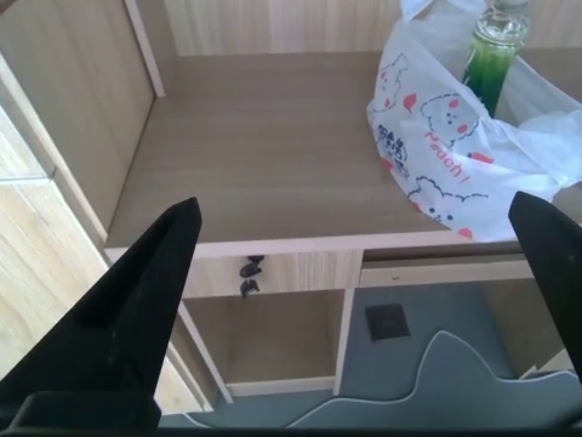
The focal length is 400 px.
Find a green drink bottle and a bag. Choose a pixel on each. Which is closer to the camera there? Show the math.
Green drink bottle: at (501, 32), depth: about 48.3 cm
Bag: at (463, 158), depth: about 42.9 cm
Comparison: 42.9 < 48.3
Closer: bag
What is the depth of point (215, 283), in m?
0.566
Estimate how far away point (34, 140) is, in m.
0.377
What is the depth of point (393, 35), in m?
0.558
